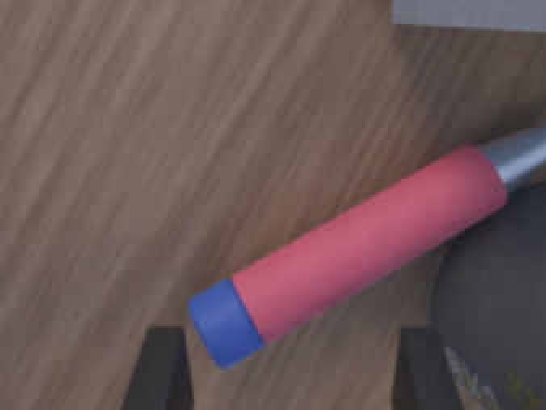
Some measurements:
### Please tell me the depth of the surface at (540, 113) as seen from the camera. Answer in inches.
6.1 inches from the camera.

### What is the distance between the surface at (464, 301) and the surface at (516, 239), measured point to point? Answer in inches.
Somewhere around 0.8 inches.

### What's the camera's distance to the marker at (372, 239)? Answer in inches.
Approximately 5.3 inches.

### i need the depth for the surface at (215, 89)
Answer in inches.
Close to 5.1 inches.

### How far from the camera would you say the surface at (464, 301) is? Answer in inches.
The camera is 5.7 inches from the surface at (464, 301).

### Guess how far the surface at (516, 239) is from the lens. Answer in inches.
Maybe 5.4 inches.

